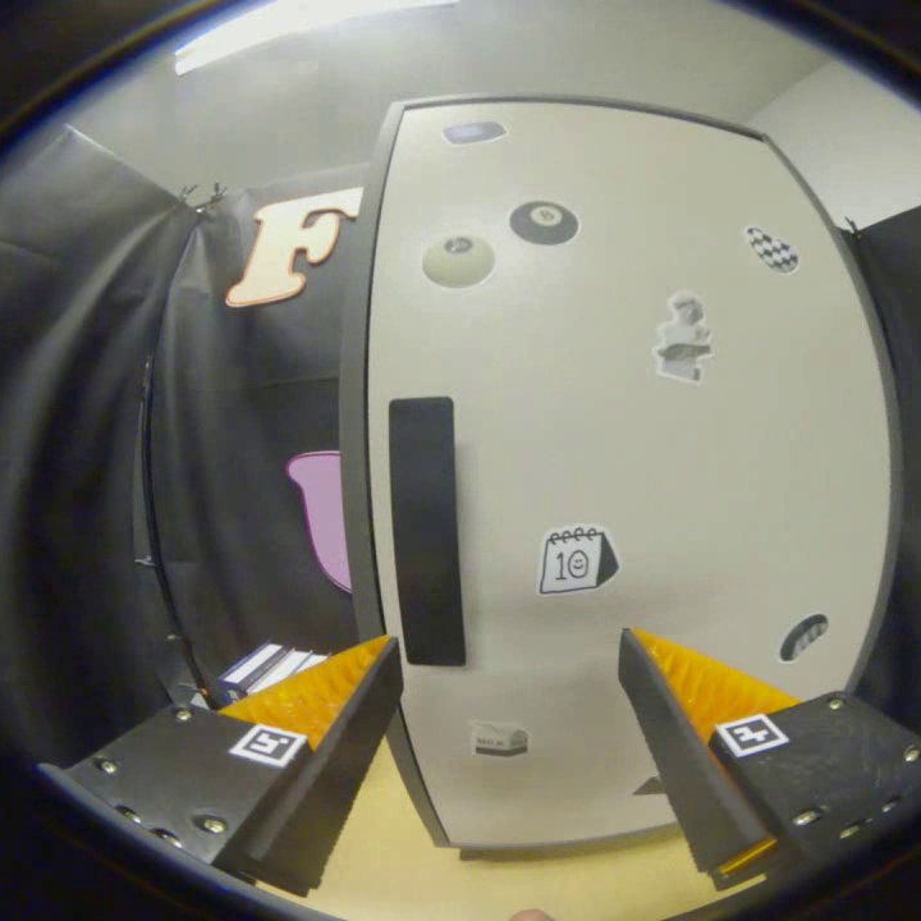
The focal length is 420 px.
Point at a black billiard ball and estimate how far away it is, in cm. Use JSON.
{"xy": [544, 223], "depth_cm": 21.1}
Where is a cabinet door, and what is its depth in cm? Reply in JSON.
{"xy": [656, 486], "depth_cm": 21.5}
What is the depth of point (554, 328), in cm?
21.1
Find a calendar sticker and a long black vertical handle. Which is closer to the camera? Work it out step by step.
Calendar sticker: pixel (576, 560), depth: about 21.7 cm
Long black vertical handle: pixel (426, 531), depth: about 19.5 cm
Depths: 19.5 < 21.7
Closer: long black vertical handle
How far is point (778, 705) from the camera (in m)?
0.08
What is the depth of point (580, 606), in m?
0.22
